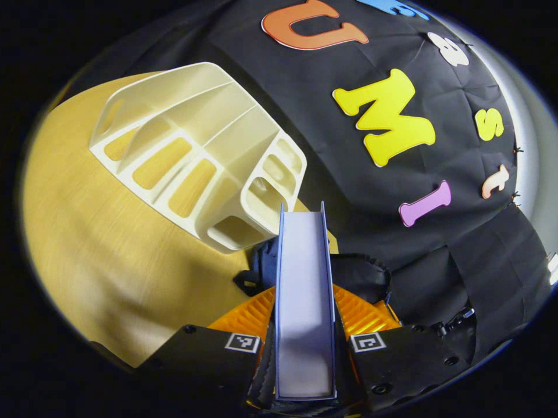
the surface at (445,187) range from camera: 544 mm.
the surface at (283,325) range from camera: 88 mm.
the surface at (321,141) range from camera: 551 mm.
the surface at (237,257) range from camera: 355 mm.
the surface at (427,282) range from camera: 695 mm.
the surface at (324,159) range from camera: 593 mm.
